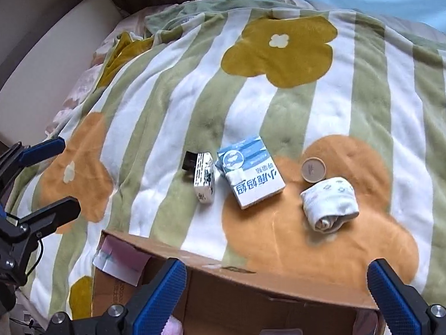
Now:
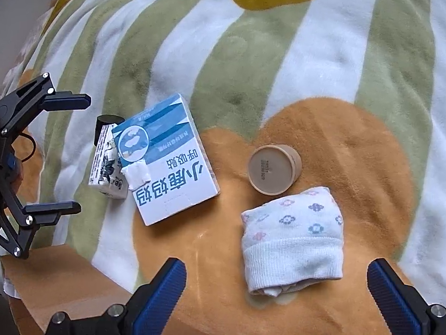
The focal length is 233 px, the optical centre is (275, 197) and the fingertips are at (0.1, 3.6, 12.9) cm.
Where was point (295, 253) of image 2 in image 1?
[335, 201]
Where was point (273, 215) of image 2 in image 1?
[320, 187]
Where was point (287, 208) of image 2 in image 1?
[326, 183]
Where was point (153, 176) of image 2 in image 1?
[247, 177]
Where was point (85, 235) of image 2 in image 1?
[172, 232]
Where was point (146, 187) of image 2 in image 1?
[243, 183]
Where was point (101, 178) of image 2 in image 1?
[205, 182]
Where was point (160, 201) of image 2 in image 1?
[252, 191]
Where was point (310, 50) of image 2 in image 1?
[322, 110]
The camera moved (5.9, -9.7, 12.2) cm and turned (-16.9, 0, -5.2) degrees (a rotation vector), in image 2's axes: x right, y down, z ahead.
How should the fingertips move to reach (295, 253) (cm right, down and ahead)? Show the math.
In image 1: (335, 201)
Lens distortion: small
Without the rotation = (335, 201) rotated by (16.9, 0, 5.2) degrees = (340, 136)
Shift in y = 136 − 253 = -117 px
Pixels from centre = 136 − 197 = -61 px
Depth = (focal length × move down − pixels from centre × move ahead) / shift = (233 × (-9.7) − (-61) × 12.2) / (-117) = (-2260.1 − (-744.2)) / (-117) = -1515.9 / (-117) = 13.0 cm
Right of the camera = (x − centre x) × depth / focal length = (295 − 275) × 13.0 / 233 = 1.1 cm
Down from the camera = (y − centre y) × depth / focal length = (253 − 197) × 13.0 / 233 = 3.1 cm
From the fingertips = (right, down, depth) − fingertips = (1.1, 3.1, 13.0) − (0.1, 3.6, 12.9) = (1.0, -0.5, 0.1) cm
Is that point where the fingertips would close? yes
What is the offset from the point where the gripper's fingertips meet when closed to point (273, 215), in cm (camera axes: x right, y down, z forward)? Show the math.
In image 1: (320, 187)
Lens distortion: small
Without the rotation = (320, 187) rotated by (16.9, 0, 5.2) degrees = (327, 120)
Shift in y = 120 − 215 = -95 px
Pixels from centre = 120 − 197 = -77 px
Depth = (focal length × move down − pixels from centre × move ahead) / shift = (233 × (-9.7) − (-77) × 12.2) / (-95) = (-2260.1 − (-939.4)) / (-95) = -1320.7 / (-95) = 13.9 cm
Right of the camera = (x − centre x) × depth / focal length = (273 − 275) × 13.9 / 233 = -0.1 cm
Down from the camera = (y − centre y) × depth / focal length = (215 − 197) × 13.9 / 233 = 1.1 cm
From the fingertips = (right, down, depth) − fingertips = (-0.1, 1.1, 13.9) − (0.1, 3.6, 12.9) = (-0.2, -2.5, 1.0) cm
Is that point where the fingertips would close? no
